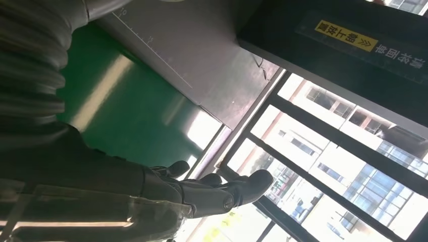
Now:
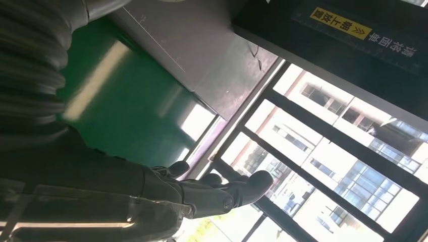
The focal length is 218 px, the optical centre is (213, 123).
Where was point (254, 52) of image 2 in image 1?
[258, 62]
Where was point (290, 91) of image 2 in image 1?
[295, 95]
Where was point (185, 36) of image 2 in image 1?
[191, 53]
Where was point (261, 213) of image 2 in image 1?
[269, 219]
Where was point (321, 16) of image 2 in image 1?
[326, 29]
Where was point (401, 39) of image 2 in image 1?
[408, 50]
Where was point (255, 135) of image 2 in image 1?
[260, 141]
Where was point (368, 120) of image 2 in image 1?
[375, 122]
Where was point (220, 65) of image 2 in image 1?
[226, 77]
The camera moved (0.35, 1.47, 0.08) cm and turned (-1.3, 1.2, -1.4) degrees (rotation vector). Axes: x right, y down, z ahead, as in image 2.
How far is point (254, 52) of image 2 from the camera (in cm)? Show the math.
Match in image 1: (258, 62)
Lens distortion: small
Without the rotation = (258, 62) rotated by (1.3, -1.2, 1.4) degrees = (255, 58)
Disparity in y = 58 − 52 = 6 px, too small to triangulate
Depth ≈ 52.0 cm
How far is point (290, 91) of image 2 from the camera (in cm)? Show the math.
Match in image 1: (295, 95)
Lens distortion: small
Without the rotation = (295, 95) rotated by (1.3, -1.2, 1.4) degrees = (291, 92)
Disparity in x = 291 − 290 = 1 px, too small to triangulate
Depth ≈ 209.4 cm
